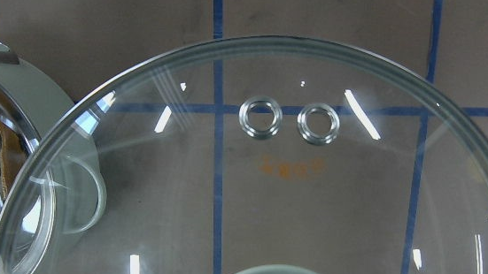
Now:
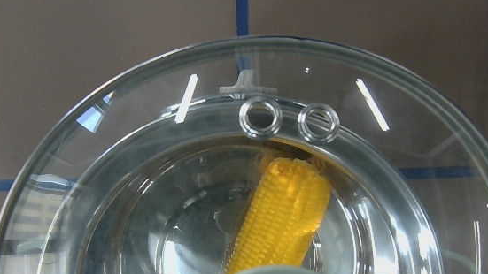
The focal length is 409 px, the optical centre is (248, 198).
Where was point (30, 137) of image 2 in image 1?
out of view
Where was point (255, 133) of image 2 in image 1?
moved
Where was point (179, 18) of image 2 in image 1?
out of view
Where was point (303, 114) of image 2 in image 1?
moved
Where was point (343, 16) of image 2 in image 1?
out of view
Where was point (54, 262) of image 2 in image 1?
out of view
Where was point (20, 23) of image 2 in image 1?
out of view
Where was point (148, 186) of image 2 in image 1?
out of view
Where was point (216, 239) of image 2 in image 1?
out of view
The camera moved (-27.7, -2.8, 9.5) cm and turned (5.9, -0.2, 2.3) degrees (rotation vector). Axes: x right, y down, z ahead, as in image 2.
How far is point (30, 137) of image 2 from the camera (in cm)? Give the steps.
Same point in image 1: out of view, so can't triangulate
Depth by eye ≈ 35.1 cm
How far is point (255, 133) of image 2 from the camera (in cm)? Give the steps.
Same point in image 1: it moved, so can't triangulate
Depth by eye ≈ 22.3 cm
